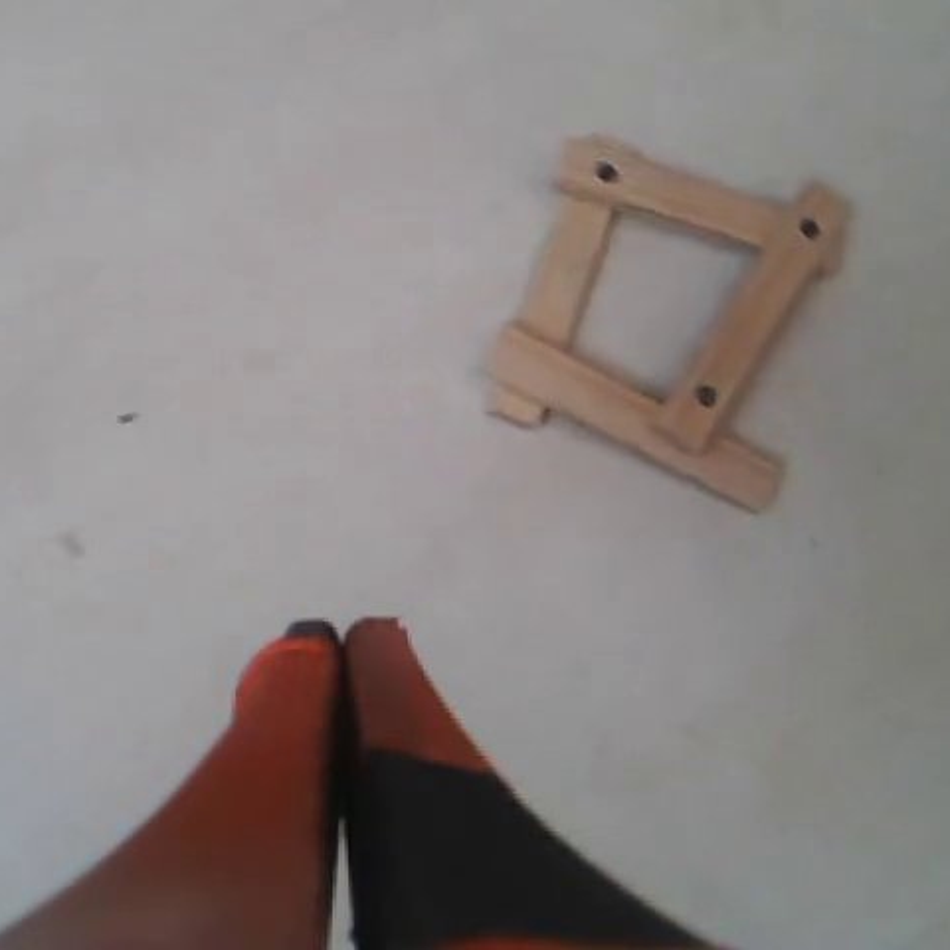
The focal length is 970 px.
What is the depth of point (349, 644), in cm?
10.9
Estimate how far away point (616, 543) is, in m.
0.33
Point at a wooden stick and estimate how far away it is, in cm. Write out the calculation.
Pixel: (701, 404)
Opposite edges: (732, 303), (777, 332)
Apparent size = sqrt((777 - 732)^2 + (332 - 303)^2) = 54 px
Actual size: about 1.8 cm
Depth = focal length * actual size / apparent size = 970 * 1.8 / 54 = 32.3 cm
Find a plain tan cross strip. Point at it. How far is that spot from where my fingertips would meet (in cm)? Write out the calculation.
Where the fingertips would meet: at (348, 690), depth: about 12.0 cm
Plain tan cross strip: at (608, 179), depth: about 34.9 cm
Forward = object depth - fingertip depth = 34.9 - 12.0 = 22.9 cm
Right of the fingertips: about 9.6 cm
Down from the fingertips: about -12.2 cm
Distance = sqrt(forward^2 + right^2 + down^2) = sqrt(22.9^2 + 9.6^2 + (-12.2)^2) = 27.7 cm
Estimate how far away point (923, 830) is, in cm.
31.9
